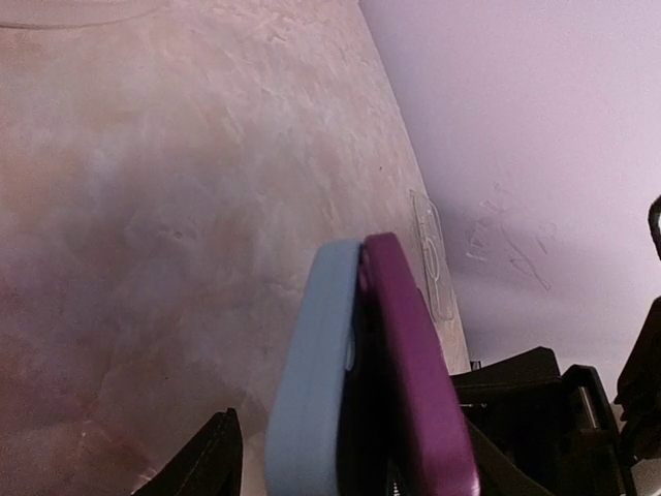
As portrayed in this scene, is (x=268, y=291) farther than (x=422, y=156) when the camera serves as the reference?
No

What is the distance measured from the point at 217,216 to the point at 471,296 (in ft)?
1.735

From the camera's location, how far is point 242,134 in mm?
173

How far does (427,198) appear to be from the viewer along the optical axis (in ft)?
1.634

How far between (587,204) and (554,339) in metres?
0.234

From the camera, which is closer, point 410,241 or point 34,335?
point 34,335

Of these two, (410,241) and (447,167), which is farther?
(447,167)

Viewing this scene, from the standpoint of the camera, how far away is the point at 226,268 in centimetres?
14.4

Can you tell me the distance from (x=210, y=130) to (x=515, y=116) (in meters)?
0.513

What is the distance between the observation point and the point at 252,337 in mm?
147

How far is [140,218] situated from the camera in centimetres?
11.3

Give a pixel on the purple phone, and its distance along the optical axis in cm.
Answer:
[413,393], 5.4 cm

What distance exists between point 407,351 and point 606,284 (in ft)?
1.981

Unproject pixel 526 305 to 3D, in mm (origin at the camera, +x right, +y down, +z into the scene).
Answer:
(324, 94, 545)

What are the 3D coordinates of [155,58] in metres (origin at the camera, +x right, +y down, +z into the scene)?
(-0.075, -0.081, 0.129)

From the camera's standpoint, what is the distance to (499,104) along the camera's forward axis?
50.7 cm

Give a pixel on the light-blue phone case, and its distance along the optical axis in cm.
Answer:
[310,393], 5.4 cm

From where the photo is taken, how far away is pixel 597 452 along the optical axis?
0.105 metres

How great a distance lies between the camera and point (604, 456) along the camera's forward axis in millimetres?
101
